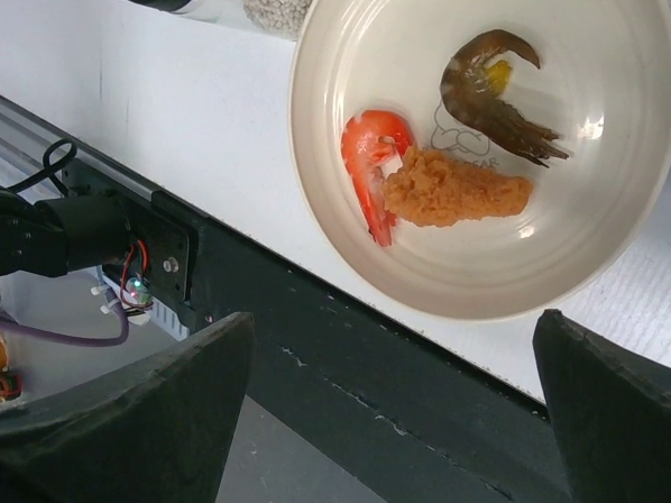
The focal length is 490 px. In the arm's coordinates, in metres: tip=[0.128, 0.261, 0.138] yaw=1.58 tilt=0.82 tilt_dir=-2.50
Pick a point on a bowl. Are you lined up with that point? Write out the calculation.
Bowl: at (488, 268)
Spot straight below the gripper: (522, 249)
Error right in the image ≈ -0.017 m
Error up in the image ≈ -0.012 m
Image right, in the arm's axes = (cos(yaw), sin(yaw)) = (cos(1.58), sin(1.58)) = (-0.009, 1.000)
Image up, in the arm's axes = (-sin(yaw), cos(yaw)) = (-1.000, -0.009)
Move = error right · image right + error up · image up = -0.017 · (-0.009, 1.000) + (-0.012) · (-1.000, -0.009) = (0.012, -0.017) m
Goal = tip + move = (0.128, 0.261) + (0.012, -0.017) = (0.140, 0.244) m
Distance to move = √(0.012² + (-0.017)²) = 0.021 m
Lined up (within 0.02 m)? 0.021 ≥ 0.02, so no
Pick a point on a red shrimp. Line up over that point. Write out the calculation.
Red shrimp: at (376, 135)
Spot straight below the gripper: (522, 249)
Error right in the image ≈ -0.083 m
Error up in the image ≈ 0.057 m
Image right, in the arm's axes = (cos(yaw), sin(yaw)) = (cos(1.58), sin(1.58)) = (-0.009, 1.000)
Image up, in the arm's axes = (-sin(yaw), cos(yaw)) = (-1.000, -0.009)
Move = error right · image right + error up · image up = -0.083 · (-0.009, 1.000) + 0.057 · (-1.000, -0.009) = (-0.056, -0.084) m
Goal = tip + move = (0.128, 0.261) + (-0.056, -0.084) = (0.072, 0.177) m
Distance to move = √((-0.056)² + (-0.084)²) = 0.101 m
Lined up to begin with (within 0.02 m)? 0.101 ≥ 0.02, so no
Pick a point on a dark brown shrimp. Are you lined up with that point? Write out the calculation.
Dark brown shrimp: at (472, 84)
Spot straight below the gripper: (522, 249)
Error right in the image ≈ -0.026 m
Error up in the image ≈ 0.080 m
Image right, in the arm's axes = (cos(yaw), sin(yaw)) = (cos(1.58), sin(1.58)) = (-0.009, 1.000)
Image up, in the arm's axes = (-sin(yaw), cos(yaw)) = (-1.000, -0.009)
Move = error right · image right + error up · image up = -0.026 · (-0.009, 1.000) + 0.080 · (-1.000, -0.009) = (-0.080, -0.027) m
Goal = tip + move = (0.128, 0.261) + (-0.080, -0.027) = (0.048, 0.234) m
Distance to move = √((-0.080)² + (-0.027)²) = 0.084 m
Lined up (within 0.02 m)? 0.084 ≥ 0.02, so no
